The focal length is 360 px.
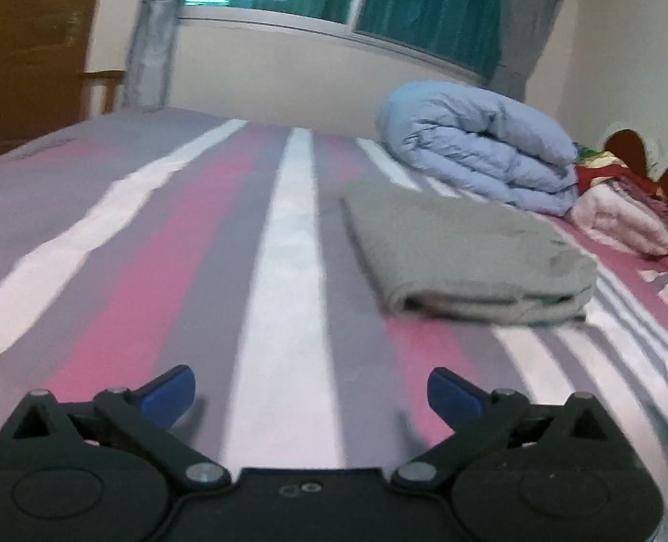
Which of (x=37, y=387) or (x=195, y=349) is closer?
(x=37, y=387)

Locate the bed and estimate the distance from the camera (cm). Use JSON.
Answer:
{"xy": [281, 266], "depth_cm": 28.8}

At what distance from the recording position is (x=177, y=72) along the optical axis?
1.305 m

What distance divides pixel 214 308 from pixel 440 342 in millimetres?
156

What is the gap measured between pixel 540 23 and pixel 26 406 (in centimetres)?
209.3

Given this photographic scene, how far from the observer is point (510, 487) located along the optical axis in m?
0.050

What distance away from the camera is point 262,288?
0.838ft

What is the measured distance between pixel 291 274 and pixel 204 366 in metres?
0.121

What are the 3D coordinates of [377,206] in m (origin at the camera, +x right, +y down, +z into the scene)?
(0.047, -0.070, 0.384)

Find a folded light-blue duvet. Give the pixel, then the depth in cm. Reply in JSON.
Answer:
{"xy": [481, 145], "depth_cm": 79.1}

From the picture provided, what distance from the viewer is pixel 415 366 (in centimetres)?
21.6

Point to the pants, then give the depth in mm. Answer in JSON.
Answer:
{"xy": [460, 250], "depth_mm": 315}

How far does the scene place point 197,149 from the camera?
1.891 ft

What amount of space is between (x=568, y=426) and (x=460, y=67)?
188.0 cm

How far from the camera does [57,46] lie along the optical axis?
104.8cm

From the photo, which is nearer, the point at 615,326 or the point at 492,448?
the point at 492,448

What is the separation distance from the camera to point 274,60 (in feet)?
4.480

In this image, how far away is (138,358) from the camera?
0.549 ft

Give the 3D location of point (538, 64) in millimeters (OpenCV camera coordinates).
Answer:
(1106, -1116, 1467)

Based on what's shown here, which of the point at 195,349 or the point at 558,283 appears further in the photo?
the point at 558,283
